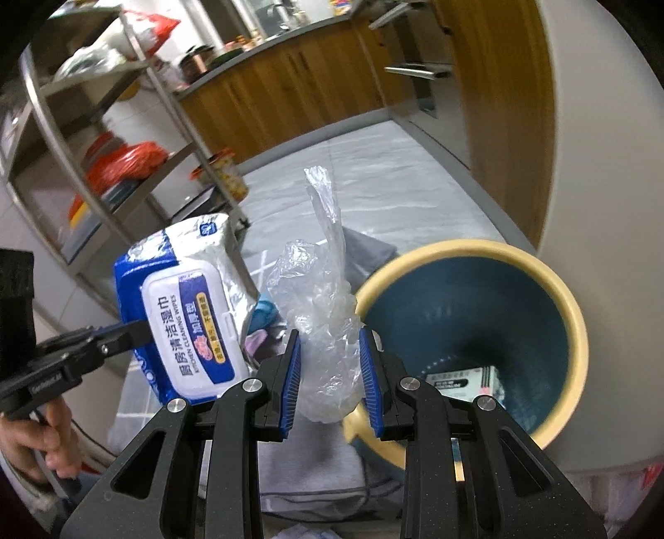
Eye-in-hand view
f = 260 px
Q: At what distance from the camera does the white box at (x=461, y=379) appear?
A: It's about 0.359 meters away.
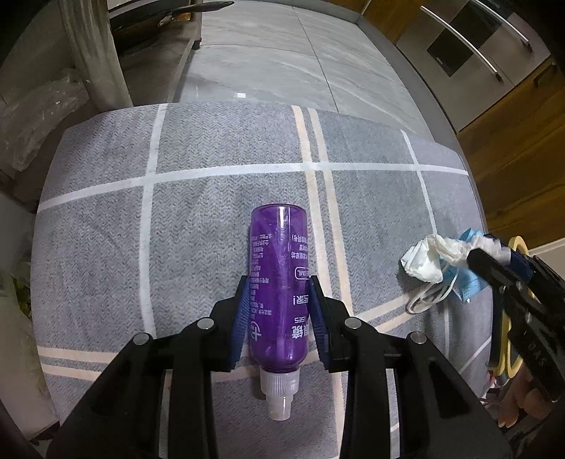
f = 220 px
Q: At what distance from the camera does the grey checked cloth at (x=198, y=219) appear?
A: It's about 0.129 meters away.
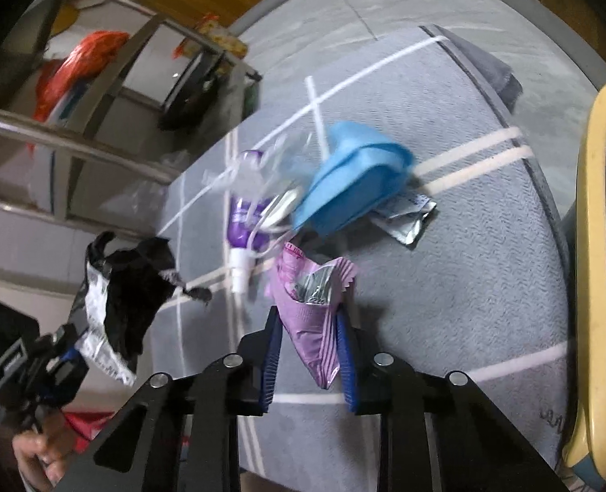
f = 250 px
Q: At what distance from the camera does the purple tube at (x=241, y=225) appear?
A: It's about 0.202 meters away.
